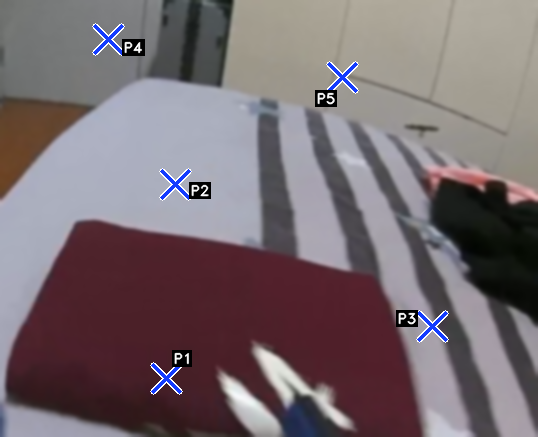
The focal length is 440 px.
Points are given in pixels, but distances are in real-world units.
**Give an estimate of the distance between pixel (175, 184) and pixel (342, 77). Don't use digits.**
Forty-eight inches.

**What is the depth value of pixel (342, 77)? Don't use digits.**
Sixty-three inches.

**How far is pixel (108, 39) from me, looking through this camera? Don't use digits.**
Seventy-eight inches.

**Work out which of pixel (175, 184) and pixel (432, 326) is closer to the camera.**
Pixel (432, 326).

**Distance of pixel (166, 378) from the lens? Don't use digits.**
Ten inches.

